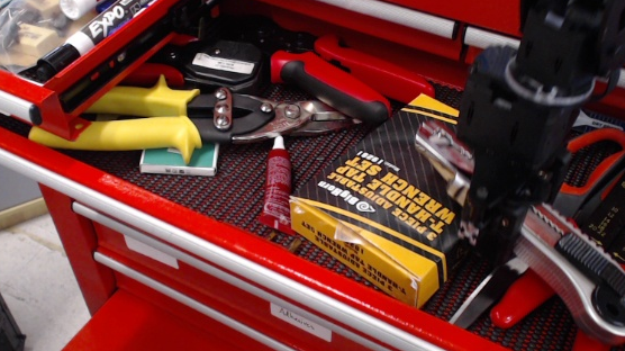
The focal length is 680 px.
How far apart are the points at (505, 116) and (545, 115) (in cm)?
2.1
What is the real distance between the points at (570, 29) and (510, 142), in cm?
6.7
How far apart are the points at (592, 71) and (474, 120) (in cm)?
6.3
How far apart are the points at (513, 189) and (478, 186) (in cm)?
1.7
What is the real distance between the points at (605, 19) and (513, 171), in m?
0.090
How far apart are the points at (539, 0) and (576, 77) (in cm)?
3.7
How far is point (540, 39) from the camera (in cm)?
29.5
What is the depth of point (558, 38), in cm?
28.7
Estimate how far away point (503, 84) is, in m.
0.316
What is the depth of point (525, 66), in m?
0.308
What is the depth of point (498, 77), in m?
0.315
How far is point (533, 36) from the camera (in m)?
0.297
